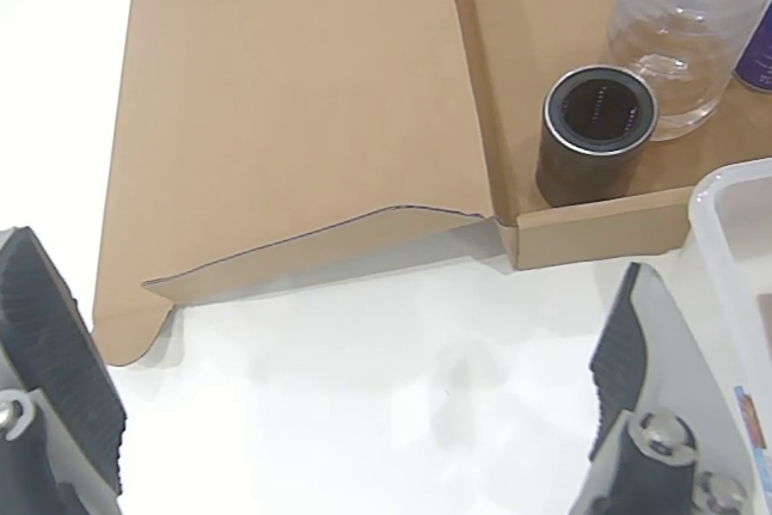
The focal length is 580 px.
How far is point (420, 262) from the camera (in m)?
0.339
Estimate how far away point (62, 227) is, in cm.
42.3
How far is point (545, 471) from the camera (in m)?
0.283
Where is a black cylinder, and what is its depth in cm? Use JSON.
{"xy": [600, 112], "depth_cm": 28.4}
